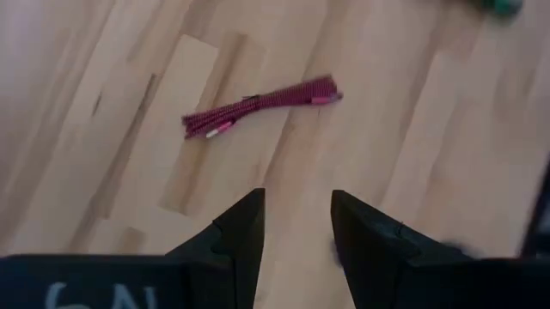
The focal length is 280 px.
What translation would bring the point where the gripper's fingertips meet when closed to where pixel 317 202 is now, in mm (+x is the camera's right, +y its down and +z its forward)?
(35, 31, 197)

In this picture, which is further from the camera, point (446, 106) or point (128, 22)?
point (446, 106)

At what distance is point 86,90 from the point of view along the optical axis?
10.72 inches

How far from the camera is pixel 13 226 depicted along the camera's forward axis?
0.261m

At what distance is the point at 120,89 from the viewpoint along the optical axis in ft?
0.909

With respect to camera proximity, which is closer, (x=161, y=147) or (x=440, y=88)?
(x=161, y=147)

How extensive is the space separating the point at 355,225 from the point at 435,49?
33.4 centimetres

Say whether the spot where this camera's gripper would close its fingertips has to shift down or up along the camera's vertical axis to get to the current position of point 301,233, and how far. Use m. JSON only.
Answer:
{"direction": "down", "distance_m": 0.064}

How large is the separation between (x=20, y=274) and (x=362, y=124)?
314 millimetres

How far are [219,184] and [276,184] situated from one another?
0.197ft

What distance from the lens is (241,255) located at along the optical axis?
2.56 inches

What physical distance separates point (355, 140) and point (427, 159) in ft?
0.307

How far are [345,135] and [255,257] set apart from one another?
252 mm

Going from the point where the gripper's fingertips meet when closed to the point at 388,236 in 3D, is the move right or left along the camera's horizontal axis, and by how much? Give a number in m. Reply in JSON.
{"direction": "right", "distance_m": 0.018}

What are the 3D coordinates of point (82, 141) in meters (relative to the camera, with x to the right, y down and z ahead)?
(-0.192, -0.016, 0.271)

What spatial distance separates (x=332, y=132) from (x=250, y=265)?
0.251 metres

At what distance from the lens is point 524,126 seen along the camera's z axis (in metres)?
0.350

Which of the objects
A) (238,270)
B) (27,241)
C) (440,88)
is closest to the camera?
(238,270)

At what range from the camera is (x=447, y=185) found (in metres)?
0.332

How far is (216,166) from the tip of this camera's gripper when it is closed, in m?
0.195

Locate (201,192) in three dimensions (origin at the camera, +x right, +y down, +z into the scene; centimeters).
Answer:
(-7.8, 3.7, 28.8)

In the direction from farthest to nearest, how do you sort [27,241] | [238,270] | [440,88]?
[440,88] → [27,241] → [238,270]

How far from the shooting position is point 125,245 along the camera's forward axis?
276 mm

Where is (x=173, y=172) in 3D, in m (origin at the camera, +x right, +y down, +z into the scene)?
(-0.106, 0.015, 0.284)

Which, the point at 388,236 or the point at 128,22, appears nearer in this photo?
the point at 388,236

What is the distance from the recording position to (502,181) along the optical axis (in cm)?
34.4

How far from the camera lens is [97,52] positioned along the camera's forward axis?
0.274 metres
